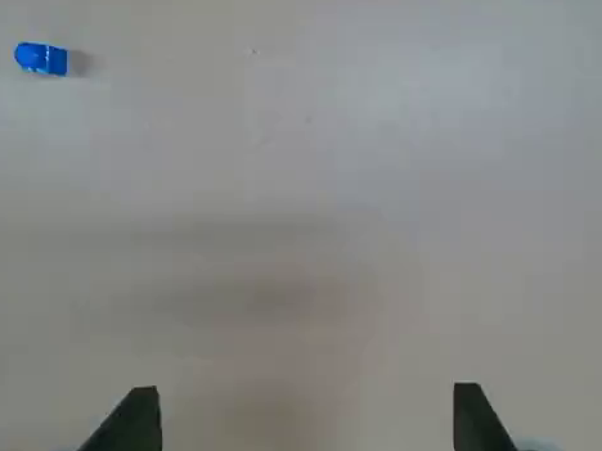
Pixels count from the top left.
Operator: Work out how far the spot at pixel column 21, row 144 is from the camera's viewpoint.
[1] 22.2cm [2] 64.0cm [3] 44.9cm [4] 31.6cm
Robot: 2
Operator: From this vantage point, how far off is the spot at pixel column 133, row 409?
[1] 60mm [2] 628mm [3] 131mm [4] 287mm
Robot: 3
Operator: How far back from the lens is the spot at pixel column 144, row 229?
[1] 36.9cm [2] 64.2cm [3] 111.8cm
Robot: 2
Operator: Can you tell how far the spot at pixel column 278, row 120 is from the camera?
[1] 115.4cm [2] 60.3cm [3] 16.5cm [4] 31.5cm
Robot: 2
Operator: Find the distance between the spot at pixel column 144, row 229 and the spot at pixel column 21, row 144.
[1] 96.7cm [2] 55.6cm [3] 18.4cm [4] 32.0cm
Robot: 3
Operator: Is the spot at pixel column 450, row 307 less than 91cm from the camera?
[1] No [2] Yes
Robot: 2
